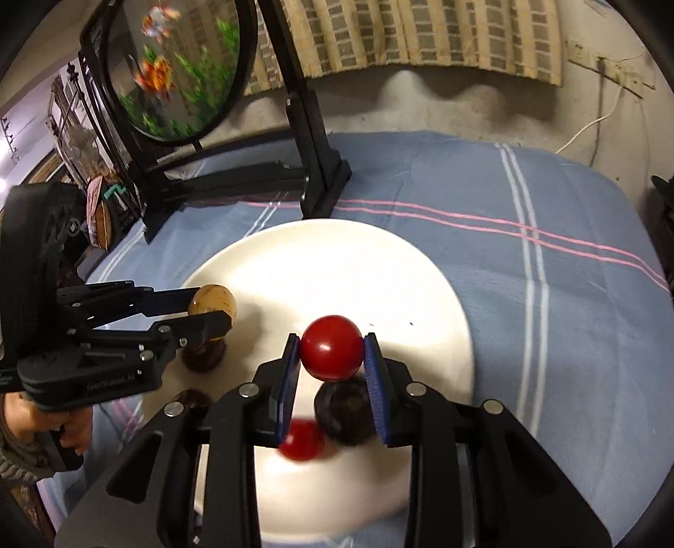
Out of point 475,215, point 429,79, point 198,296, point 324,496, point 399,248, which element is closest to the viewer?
point 324,496

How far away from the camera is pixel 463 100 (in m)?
0.605

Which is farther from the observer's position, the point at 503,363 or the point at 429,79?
the point at 429,79

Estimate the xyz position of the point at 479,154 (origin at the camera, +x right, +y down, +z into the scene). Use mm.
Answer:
(196, -163, 281)

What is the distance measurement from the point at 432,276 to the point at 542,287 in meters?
0.097

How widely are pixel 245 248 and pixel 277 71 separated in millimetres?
690

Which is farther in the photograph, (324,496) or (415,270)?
(415,270)

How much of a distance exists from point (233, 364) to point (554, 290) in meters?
0.269

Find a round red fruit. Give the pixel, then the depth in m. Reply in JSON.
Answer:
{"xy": [332, 348], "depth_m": 0.109}

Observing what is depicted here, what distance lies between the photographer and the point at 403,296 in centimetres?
18.8

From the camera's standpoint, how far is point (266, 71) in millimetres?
636

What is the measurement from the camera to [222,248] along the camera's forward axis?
305mm

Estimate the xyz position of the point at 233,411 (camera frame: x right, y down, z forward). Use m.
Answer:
(-0.029, 0.040, 0.064)

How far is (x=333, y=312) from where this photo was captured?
20.5 centimetres

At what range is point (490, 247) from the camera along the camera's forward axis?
0.633 feet

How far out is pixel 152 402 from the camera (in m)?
0.156

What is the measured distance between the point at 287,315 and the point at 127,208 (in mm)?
2095

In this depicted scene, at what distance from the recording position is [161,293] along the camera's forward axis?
16.1cm
